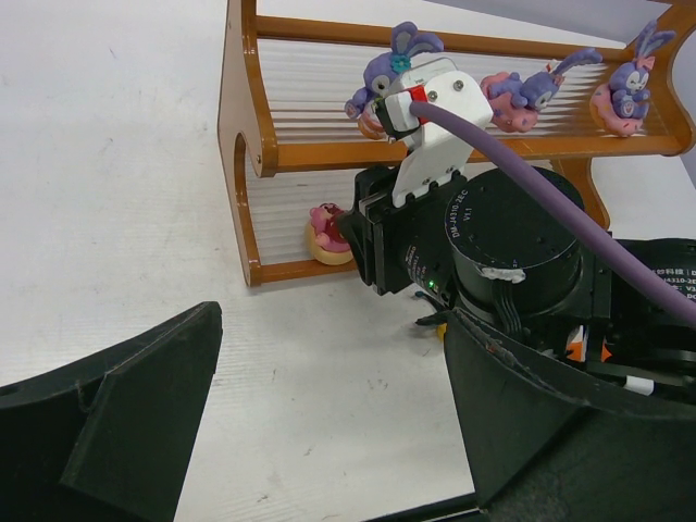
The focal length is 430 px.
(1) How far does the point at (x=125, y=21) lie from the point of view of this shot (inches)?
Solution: 19.2 in
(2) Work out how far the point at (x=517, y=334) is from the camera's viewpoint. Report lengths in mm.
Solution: 204 mm
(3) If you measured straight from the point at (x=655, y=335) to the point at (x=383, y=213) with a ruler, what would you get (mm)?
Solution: 153 mm
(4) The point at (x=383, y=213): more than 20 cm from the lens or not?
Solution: Yes
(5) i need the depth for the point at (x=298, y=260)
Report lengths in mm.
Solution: 452 mm
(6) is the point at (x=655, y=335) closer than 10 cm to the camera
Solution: No
